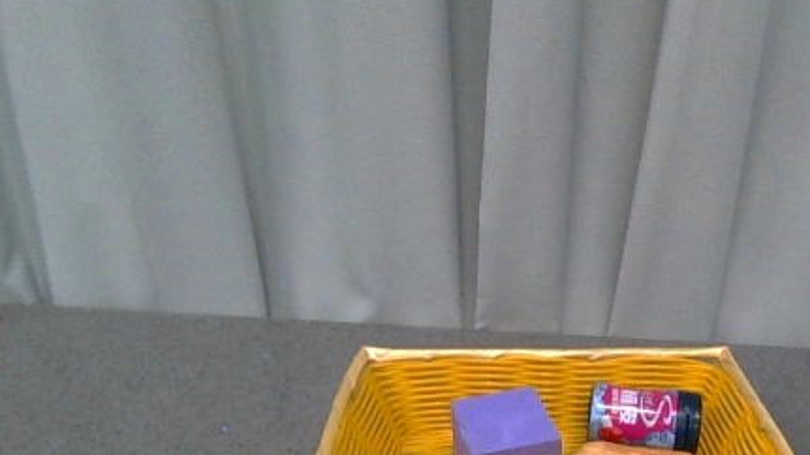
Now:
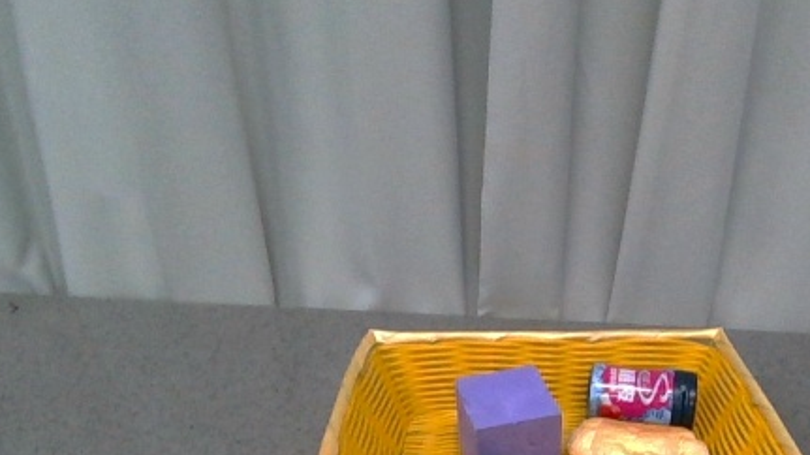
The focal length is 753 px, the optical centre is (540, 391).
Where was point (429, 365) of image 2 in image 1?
[424, 384]
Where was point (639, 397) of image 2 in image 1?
[642, 419]
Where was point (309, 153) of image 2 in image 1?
[301, 161]
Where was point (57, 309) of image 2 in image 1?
[41, 319]
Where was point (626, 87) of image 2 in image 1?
[630, 96]
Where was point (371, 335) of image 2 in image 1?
[364, 352]
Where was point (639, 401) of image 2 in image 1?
[642, 423]
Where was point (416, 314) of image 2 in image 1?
[411, 328]
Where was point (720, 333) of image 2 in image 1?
[725, 352]
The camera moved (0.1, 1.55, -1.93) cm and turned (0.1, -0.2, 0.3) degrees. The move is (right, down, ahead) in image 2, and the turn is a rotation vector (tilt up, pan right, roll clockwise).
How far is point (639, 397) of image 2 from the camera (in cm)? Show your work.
In image 1: (642, 419)
Lens distortion: small
Corrected for the turn = (642, 419) rotated by (-0.1, 0.2, -0.3) degrees = (645, 420)
Shift in y = 420 - 397 = 23 px
Pixels from centre = 420 - 391 = 29 px
Depth = (focal length * move down - pixels from centre * move ahead) / shift = (753 * 1.55 - 29 * (-1.93)) / 23 = (1167.15 - (-55.97)) / 23 = 1223.12 / 23 = 53.2 cm
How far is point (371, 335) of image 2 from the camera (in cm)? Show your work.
In image 1: (364, 352)
Lens distortion: small
Corrected for the turn = (364, 352) rotated by (-0.1, 0.2, -0.3) degrees = (367, 354)
Shift in y = 354 - 335 = 19 px
Pixels from centre = 354 - 391 = -37 px
Depth = (focal length * move down - pixels from centre * move ahead) / shift = (753 * 1.55 - (-37) * (-1.93)) / 19 = (1167.15 - 71.41) / 19 = 1095.74 / 19 = 57.7 cm
